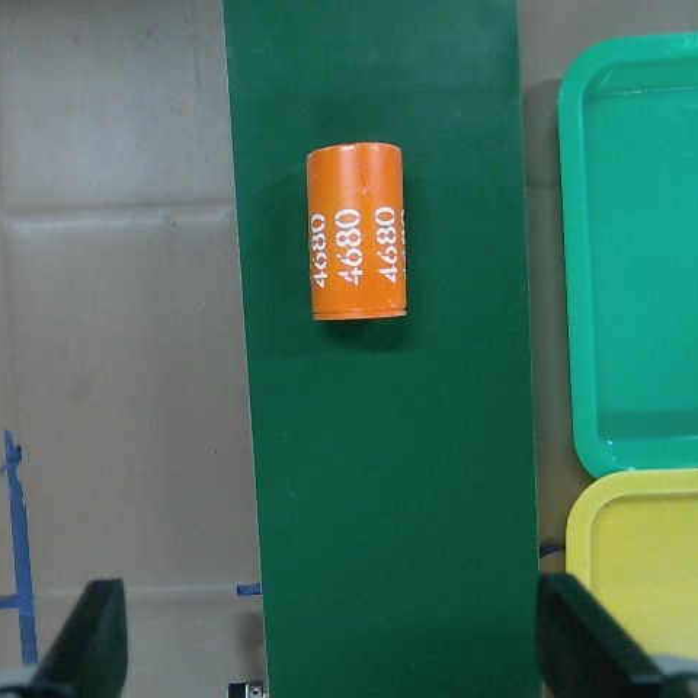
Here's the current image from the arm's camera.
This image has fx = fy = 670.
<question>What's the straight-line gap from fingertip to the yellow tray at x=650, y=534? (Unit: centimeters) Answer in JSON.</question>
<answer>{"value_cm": 35.4}</answer>
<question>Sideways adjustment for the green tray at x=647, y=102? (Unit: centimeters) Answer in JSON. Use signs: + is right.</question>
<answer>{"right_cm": 21.2}</answer>
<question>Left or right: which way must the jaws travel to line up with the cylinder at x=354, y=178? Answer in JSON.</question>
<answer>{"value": "right"}</answer>
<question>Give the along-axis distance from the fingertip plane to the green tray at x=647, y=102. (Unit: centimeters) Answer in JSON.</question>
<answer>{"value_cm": 26.4}</answer>
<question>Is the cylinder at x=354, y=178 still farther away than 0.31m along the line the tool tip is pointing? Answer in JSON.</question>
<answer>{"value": false}</answer>
